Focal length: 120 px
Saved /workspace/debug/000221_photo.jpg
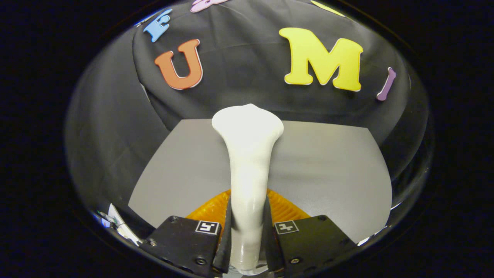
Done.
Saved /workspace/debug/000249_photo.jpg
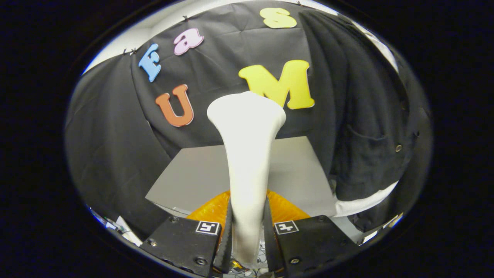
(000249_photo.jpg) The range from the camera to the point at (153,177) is 709mm.
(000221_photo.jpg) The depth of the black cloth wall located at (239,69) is 422mm.
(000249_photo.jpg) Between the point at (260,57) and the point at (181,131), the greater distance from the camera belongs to the point at (181,131).
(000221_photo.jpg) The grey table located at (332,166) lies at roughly 180mm from the camera.
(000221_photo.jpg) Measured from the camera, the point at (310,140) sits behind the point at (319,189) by 77mm.
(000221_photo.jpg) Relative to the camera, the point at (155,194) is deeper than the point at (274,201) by 40mm.
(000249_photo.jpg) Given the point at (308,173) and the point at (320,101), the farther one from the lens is the point at (308,173).
